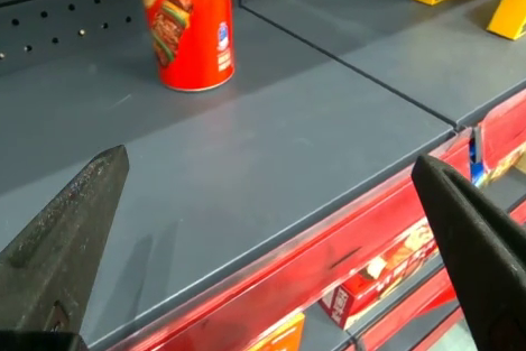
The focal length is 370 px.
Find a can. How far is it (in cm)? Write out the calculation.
Location: (187, 0)
Edge pixels: (151, 34), (231, 31)
Size in pixels = √((231 - 151)² + (34 - 31)²) = 80 px
Actual size ≈ 6.7 cm
Distance = focal length × actual size / size in pixels = 370 × 6.7 / 80 = 31.0 cm
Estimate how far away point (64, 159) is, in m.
0.272
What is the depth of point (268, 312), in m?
0.214
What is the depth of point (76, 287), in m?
0.090
